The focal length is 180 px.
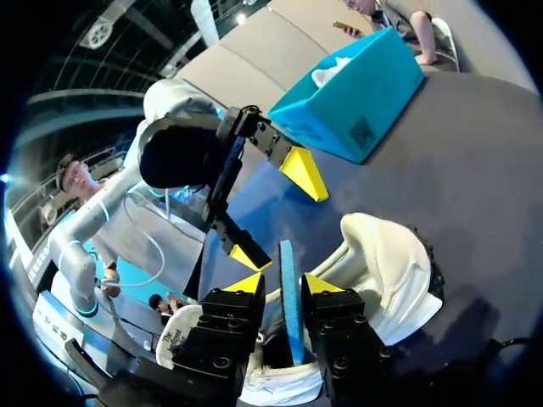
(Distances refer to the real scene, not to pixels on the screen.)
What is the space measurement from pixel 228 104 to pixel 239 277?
5.731 ft

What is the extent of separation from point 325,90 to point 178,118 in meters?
0.194

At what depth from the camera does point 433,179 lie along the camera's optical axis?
0.528 feet

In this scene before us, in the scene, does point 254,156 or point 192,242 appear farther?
point 254,156

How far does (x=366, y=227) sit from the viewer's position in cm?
8.7

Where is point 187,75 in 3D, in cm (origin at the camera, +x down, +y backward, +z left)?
(-139.1, -126.9, 99.8)

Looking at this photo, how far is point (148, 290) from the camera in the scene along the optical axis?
1682 millimetres

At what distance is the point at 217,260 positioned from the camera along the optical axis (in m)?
0.578

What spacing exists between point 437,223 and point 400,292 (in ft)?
0.407

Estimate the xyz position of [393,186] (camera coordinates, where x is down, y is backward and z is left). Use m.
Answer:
(-0.029, -0.209, -0.149)

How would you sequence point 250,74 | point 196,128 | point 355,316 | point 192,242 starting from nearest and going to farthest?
point 355,316 < point 196,128 < point 192,242 < point 250,74

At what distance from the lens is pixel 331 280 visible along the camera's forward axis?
0.127 meters

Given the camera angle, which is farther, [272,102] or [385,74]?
[272,102]

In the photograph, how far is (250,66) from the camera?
4.911 feet

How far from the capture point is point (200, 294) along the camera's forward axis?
1.803 ft

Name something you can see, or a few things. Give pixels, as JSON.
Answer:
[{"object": "insole", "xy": [288, 297]}]

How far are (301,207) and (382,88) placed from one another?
27.8cm

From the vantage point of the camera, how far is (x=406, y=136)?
223 mm
